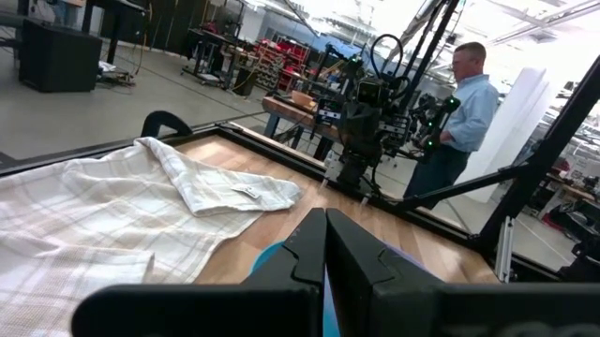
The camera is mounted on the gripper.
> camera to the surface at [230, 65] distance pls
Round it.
About 515 cm.
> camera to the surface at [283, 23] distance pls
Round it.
About 493 cm.
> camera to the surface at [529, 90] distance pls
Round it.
About 388 cm.
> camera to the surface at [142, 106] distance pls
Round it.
About 353 cm.
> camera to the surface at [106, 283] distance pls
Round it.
About 26 cm.
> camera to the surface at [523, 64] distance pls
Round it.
About 400 cm.
